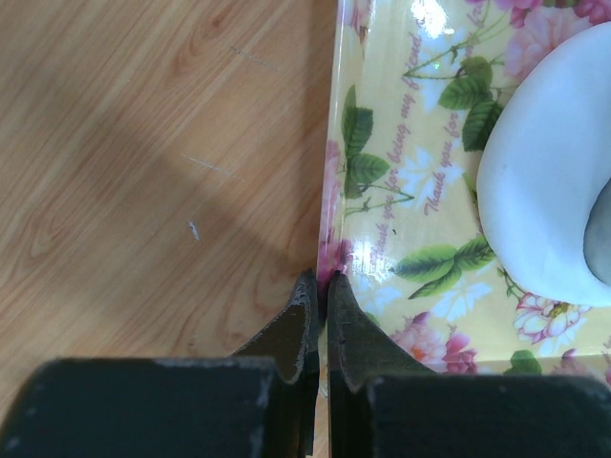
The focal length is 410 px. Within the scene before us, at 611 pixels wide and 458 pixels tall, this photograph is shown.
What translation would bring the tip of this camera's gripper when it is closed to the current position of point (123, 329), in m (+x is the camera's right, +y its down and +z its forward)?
(-0.072, 0.017, 0.002)

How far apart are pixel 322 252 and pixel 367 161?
33 mm

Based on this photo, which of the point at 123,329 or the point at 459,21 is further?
the point at 123,329

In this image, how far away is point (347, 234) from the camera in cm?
14.4

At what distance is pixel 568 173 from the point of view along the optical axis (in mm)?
133

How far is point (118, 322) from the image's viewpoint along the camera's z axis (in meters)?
0.15

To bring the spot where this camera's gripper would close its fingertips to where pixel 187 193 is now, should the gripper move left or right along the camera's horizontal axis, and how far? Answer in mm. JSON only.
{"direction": "left", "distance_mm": 45}

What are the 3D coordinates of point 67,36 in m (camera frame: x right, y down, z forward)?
(-0.065, -0.052, 0.115)

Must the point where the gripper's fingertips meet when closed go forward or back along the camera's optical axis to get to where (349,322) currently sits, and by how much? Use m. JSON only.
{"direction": "back", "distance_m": 0.052}

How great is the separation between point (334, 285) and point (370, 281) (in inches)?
1.18

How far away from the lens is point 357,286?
0.15m

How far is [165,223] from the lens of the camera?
0.14m

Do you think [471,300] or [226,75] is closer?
[226,75]

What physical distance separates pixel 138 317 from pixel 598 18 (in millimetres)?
182

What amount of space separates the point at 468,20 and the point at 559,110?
40mm

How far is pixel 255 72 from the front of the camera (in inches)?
4.89

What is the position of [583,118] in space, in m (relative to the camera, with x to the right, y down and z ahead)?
(0.089, -0.035, 0.127)

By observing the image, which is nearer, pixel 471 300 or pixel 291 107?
pixel 291 107

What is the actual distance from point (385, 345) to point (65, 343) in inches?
4.82

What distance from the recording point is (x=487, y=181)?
132mm

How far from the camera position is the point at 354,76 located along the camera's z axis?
0.12 m

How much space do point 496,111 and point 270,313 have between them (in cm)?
10.6

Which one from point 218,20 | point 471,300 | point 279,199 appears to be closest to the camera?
point 218,20

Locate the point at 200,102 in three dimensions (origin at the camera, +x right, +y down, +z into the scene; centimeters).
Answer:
(-3.1, -3.8, 12.5)

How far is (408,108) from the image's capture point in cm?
12.9

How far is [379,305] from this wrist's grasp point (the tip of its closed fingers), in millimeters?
25

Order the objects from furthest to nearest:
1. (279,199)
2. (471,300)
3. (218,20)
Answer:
(471,300) → (279,199) → (218,20)
